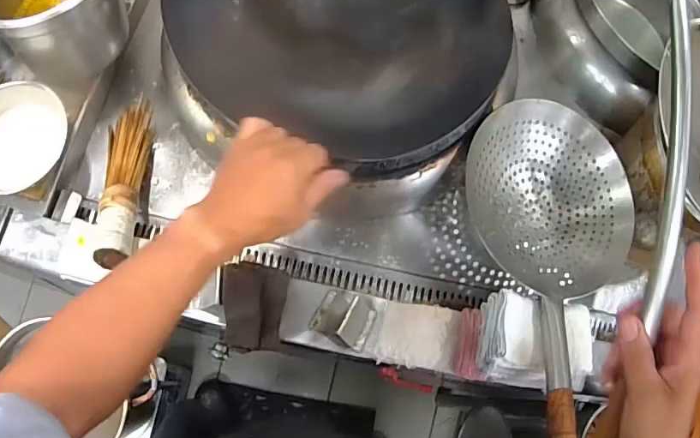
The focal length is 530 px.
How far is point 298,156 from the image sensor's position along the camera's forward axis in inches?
18.22

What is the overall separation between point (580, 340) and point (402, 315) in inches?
9.56

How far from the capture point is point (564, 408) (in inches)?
20.71

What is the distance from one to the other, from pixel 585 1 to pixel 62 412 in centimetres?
91.2

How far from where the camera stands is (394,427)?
137.9 centimetres

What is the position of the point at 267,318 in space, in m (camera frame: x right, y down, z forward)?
(-0.091, 0.112, 0.580)

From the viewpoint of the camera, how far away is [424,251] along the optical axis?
0.76 m

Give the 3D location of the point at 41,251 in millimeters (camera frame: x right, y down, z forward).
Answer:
(-408, 48, 620)

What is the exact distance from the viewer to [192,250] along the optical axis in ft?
1.35

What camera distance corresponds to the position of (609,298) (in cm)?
77.3

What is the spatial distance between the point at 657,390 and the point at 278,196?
341 mm

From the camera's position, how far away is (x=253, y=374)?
53.75 inches

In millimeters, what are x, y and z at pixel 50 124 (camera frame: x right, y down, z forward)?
(-394, -126, 614)

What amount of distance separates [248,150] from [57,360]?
24.0 cm

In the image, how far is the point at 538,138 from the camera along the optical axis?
30.00 inches

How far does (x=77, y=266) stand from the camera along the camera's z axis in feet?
2.04
